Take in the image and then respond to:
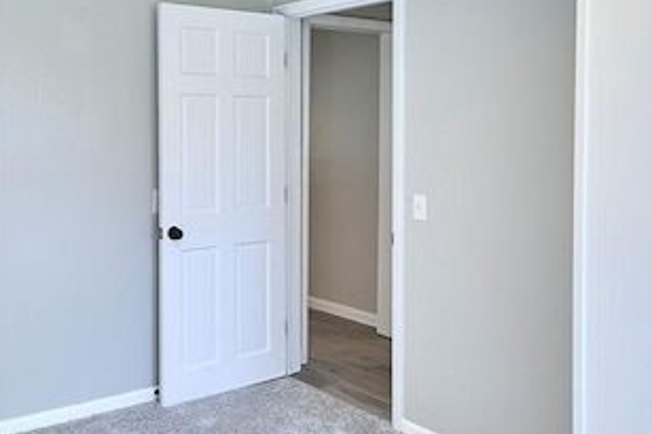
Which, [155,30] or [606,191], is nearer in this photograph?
[606,191]

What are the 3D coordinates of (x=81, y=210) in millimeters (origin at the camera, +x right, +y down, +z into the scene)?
(-1200, -32, 3694)

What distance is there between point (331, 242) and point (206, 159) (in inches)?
104

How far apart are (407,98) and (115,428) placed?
2082mm

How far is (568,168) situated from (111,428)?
7.61 ft

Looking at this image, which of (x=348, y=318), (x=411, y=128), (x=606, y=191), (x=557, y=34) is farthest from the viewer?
(x=348, y=318)

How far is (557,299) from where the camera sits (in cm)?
315

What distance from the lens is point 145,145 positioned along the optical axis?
3.95 metres

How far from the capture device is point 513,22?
10.7ft

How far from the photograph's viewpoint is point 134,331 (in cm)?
395

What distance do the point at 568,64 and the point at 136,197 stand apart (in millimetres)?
2104

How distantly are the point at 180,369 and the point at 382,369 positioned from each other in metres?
1.41

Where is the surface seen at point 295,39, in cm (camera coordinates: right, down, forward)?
(-19, -101, 449)

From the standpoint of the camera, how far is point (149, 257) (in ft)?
13.1

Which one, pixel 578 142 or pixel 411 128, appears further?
pixel 411 128

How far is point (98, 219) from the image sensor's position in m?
3.77

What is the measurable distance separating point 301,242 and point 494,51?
1.75m

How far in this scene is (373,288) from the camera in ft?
20.3

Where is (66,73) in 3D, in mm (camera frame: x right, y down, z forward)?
(-1238, -688, 3598)

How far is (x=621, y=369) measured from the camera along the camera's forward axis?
6.96 feet

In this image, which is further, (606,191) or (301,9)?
(301,9)

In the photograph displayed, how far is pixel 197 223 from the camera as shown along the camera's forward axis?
13.2 feet

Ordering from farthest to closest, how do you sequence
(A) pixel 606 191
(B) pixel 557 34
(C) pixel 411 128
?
(C) pixel 411 128 > (B) pixel 557 34 > (A) pixel 606 191
